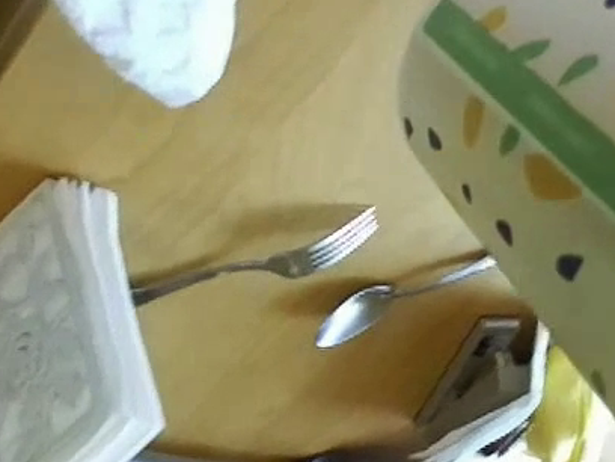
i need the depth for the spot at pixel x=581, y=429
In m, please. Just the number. 0.923
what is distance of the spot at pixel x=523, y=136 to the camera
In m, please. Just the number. 0.194
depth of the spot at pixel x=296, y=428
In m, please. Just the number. 0.916
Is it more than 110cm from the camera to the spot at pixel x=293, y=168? No
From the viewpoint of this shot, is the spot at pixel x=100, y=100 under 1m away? Yes
